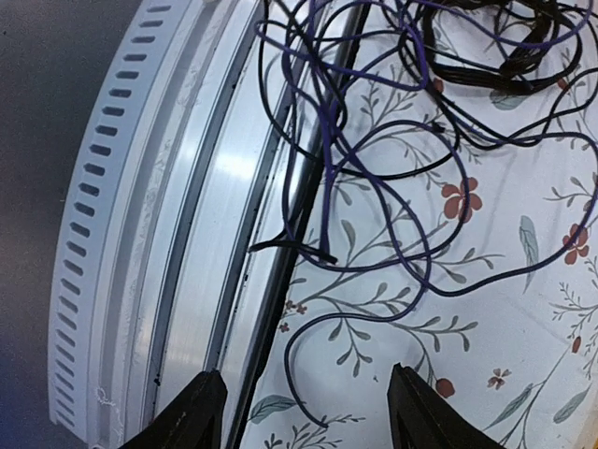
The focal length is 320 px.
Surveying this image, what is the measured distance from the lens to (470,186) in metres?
0.116

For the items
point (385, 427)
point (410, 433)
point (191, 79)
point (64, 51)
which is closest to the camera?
point (410, 433)

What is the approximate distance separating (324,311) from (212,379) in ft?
0.170

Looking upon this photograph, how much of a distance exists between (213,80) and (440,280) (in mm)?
132

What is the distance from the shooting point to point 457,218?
0.382 feet

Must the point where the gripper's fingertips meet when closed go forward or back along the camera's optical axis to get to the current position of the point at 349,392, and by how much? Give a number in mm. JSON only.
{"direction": "forward", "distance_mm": 27}

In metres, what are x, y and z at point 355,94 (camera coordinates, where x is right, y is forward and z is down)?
(0.023, 0.125, -0.053)

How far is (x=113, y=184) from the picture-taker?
14.1 centimetres

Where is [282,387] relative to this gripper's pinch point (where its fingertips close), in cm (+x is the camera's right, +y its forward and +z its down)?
(-0.9, 3.1, 1.9)

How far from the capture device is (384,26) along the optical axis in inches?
4.86

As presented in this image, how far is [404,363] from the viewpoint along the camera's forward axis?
117mm

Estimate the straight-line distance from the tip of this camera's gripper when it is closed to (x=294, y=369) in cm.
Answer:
3.2

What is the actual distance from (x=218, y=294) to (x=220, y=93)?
0.090 meters

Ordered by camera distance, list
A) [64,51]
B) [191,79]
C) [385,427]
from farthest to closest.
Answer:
[64,51]
[191,79]
[385,427]

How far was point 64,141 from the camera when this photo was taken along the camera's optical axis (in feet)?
0.491

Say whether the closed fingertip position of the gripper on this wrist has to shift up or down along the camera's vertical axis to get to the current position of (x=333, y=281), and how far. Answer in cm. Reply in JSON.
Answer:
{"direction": "up", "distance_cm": 2.9}

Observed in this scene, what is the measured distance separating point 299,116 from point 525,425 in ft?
0.590

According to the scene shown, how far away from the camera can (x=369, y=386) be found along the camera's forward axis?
0.390 feet

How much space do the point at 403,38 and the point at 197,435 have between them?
164 mm

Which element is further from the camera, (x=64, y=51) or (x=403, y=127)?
(x=64, y=51)

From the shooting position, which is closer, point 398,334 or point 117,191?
point 398,334

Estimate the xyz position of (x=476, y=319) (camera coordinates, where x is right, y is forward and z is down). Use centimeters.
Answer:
(7.2, 11.3, 4.0)

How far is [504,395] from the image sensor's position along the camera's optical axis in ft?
0.355

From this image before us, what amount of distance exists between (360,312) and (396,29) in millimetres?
124

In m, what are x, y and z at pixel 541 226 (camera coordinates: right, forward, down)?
(0.103, 0.110, 0.002)

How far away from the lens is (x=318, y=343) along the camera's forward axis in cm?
12.3
